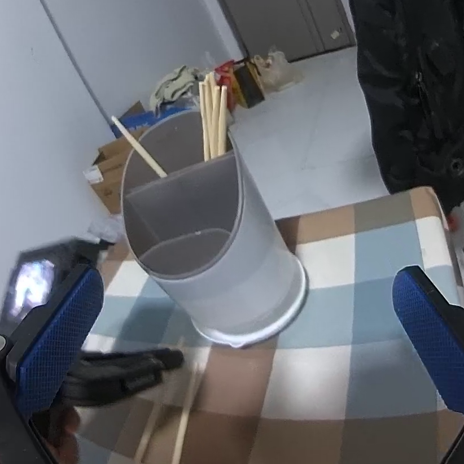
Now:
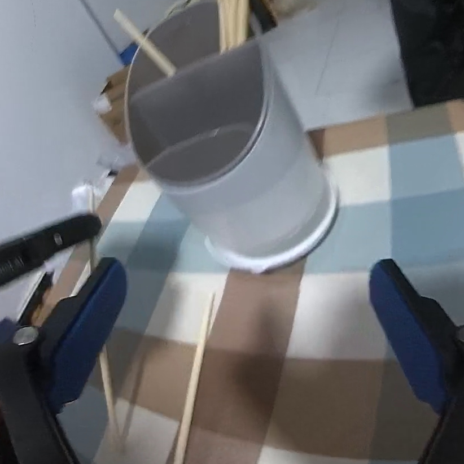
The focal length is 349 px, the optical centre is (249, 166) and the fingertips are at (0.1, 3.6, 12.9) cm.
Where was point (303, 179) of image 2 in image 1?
[276, 268]
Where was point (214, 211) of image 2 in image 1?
[197, 298]
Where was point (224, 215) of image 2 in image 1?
[207, 301]
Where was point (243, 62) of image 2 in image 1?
[222, 172]
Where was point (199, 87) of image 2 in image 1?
[185, 191]
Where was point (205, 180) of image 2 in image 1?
[190, 274]
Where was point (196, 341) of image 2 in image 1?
[182, 405]
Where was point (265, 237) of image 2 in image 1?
[243, 318]
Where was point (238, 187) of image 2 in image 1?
[218, 278]
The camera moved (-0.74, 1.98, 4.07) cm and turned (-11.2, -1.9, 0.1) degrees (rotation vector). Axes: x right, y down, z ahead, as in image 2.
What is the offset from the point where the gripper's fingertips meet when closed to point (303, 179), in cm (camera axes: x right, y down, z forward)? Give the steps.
Match in image 1: (276, 268)
Lens distortion: too large to triangulate
Estimated depth ~ 22.9 cm
Right of the camera = (x - centre x) * depth / focal length = (303 - 249) * 22.9 / 349 = 3.5 cm
Down from the camera = (y - centre y) * depth / focal length = (179 - 166) * 22.9 / 349 = 0.9 cm
Offset = (right, down, depth) - fingertips = (3.5, 0.9, 22.9) - (0.1, 3.6, 12.9) = (3.4, -2.7, 10.0) cm
Would closing now pinch that exact spot? no
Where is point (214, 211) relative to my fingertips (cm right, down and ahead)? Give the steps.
Match in image 1: (197, 298)
Lens distortion: too large to triangulate
Estimated depth ~ 21.4 cm
Right of the camera = (x - centre x) * depth / focal length = (214 - 249) * 21.4 / 349 = -2.1 cm
Down from the camera = (y - centre y) * depth / focal length = (211 - 166) * 21.4 / 349 = 2.8 cm
Offset = (right, down, depth) - fingertips = (-2.1, 2.8, 21.4) - (0.1, 3.6, 12.9) = (-2.2, -0.8, 8.5) cm
Would closing now pinch that exact spot? no
